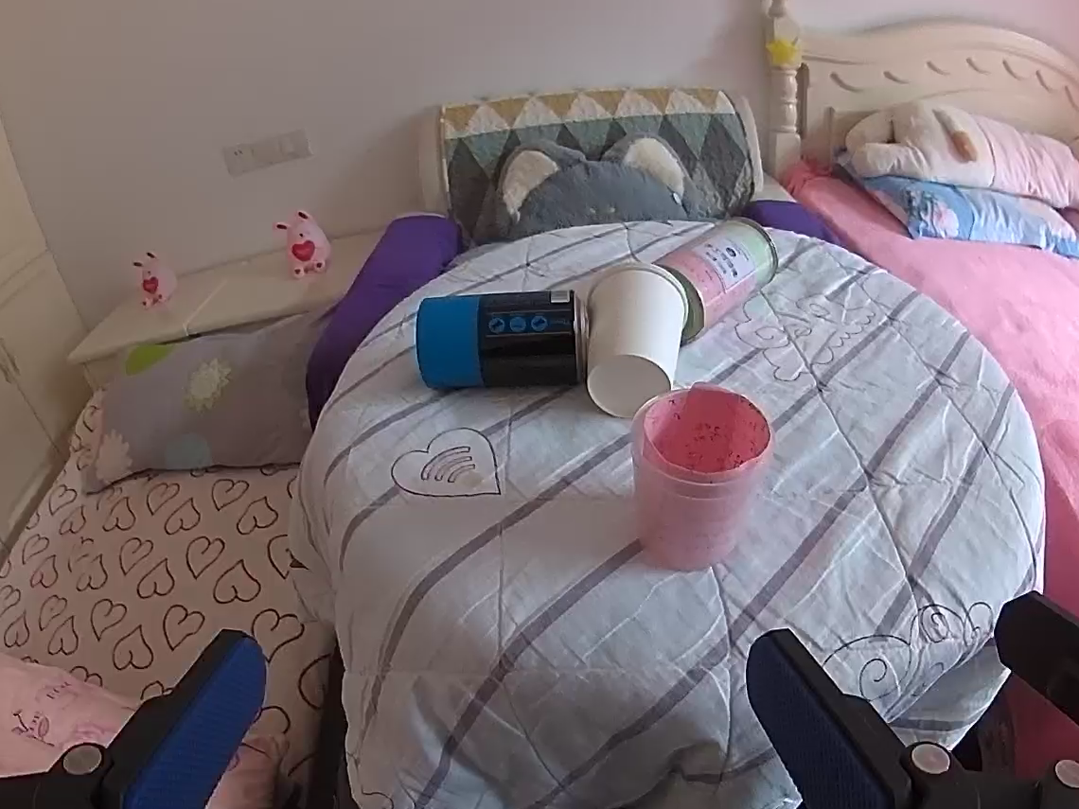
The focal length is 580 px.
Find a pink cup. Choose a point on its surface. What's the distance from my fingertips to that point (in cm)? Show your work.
Where the fingertips would meet: pixel (500, 618), depth ≈ 13.1 cm
Pink cup: pixel (695, 485), depth ≈ 23.8 cm
Ahead = object depth − fingertip depth = 23.8 − 13.1 = 10.7 cm
Right of the fingertips ≈ 8.2 cm
Down from the fingertips ≈ -2.7 cm
Total distance = √(ahead² + right² + down²) = √(10.7² + 8.2² + (-2.7)²) = 13.7 cm
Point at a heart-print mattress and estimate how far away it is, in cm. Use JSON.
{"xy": [136, 544], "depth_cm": 97.9}
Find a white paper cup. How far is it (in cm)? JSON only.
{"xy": [635, 352], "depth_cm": 33.6}
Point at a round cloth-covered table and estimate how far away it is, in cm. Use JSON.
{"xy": [845, 449], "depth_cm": 31.9}
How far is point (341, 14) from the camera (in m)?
1.06
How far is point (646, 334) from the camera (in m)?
0.35
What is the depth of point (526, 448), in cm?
36.0
